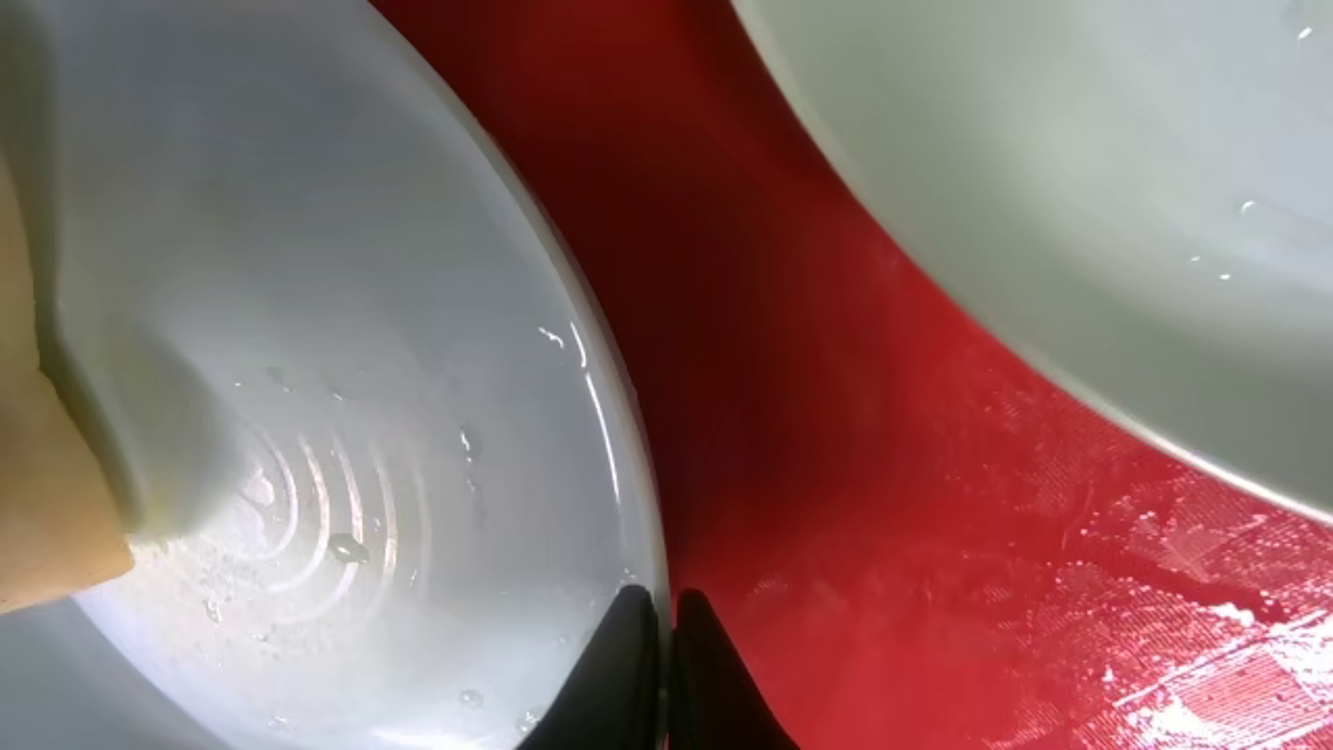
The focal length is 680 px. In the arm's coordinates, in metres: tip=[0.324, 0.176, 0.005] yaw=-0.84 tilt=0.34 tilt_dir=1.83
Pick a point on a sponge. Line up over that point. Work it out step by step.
Sponge: pixel (63, 534)
Spot straight below the gripper: (683, 573)
Gap right in the image ≈ -0.125 m
Gap up in the image ≈ -0.009 m, ignoring height (the point only appears above the landing spot because of the viewpoint)
Image right, in the arm's axes = (cos(yaw), sin(yaw)) = (cos(-0.84), sin(-0.84)) = (0.667, -0.745)
Image up, in the arm's axes = (-sin(yaw), cos(yaw)) = (0.745, 0.667)
Move = gap right × image right + gap up × image up = -0.125 × (0.667, -0.745) + (-0.009) × (0.745, 0.667) = (-0.090, 0.087) m
Goal = tip + move = (0.324, 0.176) + (-0.090, 0.087) = (0.234, 0.263) m
Distance to move = √((-0.090)² + 0.087²) = 0.125 m
Already lined up (within 0.02 m)? 0.125 ≥ 0.02, so no
